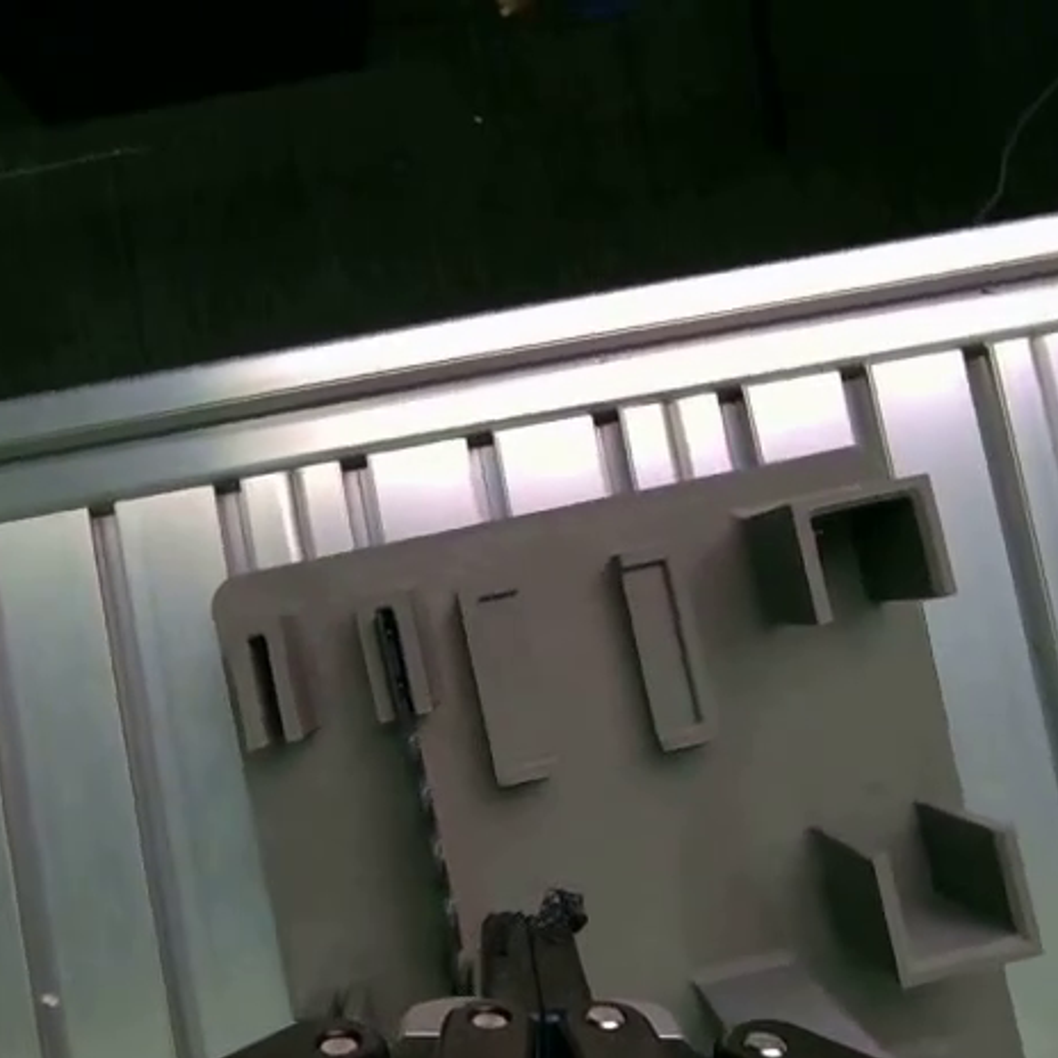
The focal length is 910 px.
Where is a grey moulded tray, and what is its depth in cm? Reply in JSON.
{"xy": [657, 705], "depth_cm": 25.9}
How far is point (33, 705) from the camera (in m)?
0.271
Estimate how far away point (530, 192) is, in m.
1.104
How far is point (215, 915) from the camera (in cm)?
26.9
